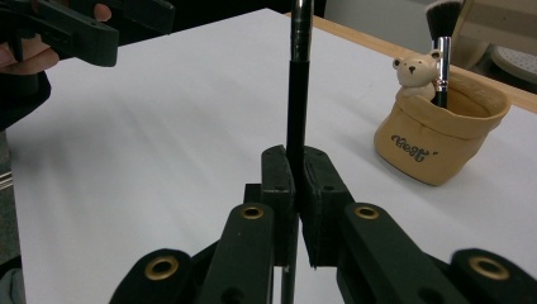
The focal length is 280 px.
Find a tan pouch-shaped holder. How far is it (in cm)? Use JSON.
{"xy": [429, 136], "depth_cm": 21.8}
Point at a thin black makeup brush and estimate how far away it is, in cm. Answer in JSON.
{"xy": [441, 25], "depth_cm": 23.1}
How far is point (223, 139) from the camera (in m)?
0.297
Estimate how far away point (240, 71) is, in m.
0.407
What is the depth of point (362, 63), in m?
0.419
